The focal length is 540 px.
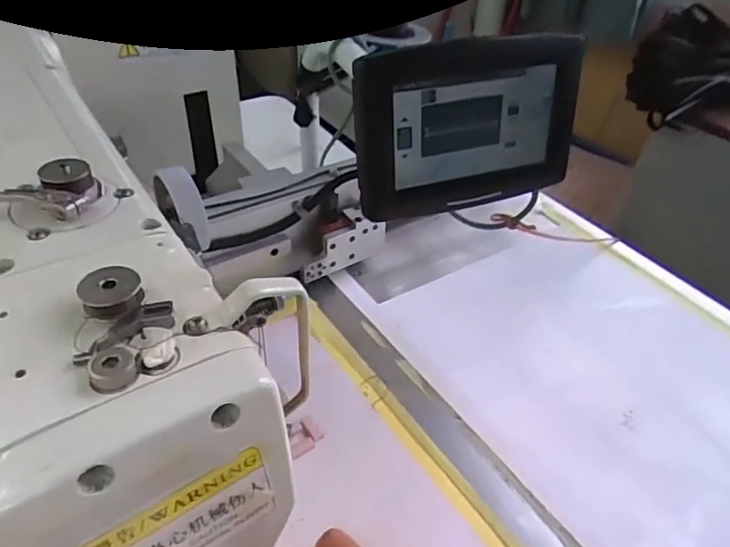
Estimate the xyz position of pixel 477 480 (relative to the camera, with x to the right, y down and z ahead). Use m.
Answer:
(0.098, 0.180, 0.465)

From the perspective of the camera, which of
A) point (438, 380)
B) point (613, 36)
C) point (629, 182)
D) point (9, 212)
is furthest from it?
point (613, 36)

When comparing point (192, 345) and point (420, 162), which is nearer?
point (192, 345)

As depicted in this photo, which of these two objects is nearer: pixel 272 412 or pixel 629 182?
pixel 272 412

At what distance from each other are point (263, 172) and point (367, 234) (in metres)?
0.14

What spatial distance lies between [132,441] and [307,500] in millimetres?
270

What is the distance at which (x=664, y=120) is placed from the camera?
125.5cm

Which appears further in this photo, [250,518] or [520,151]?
[520,151]

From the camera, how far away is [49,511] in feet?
0.63

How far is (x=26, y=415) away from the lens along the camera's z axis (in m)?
0.20

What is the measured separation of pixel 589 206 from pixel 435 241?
1.04m

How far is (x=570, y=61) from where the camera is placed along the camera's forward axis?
0.46 meters

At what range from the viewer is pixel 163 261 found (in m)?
0.28

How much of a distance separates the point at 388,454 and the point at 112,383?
12.19 inches

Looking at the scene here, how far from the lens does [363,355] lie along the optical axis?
57.0cm

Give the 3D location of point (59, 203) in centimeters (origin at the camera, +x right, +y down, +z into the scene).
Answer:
(-15.5, -3.6, 28.4)

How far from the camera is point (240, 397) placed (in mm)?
223

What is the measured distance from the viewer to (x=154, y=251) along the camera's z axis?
28.1 centimetres

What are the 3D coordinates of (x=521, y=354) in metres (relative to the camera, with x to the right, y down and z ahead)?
(0.168, 0.087, 0.573)

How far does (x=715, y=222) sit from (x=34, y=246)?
149.6 centimetres

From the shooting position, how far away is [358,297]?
2.064ft

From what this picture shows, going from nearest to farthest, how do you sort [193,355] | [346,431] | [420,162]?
[193,355] → [420,162] → [346,431]

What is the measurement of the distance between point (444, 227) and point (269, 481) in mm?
524
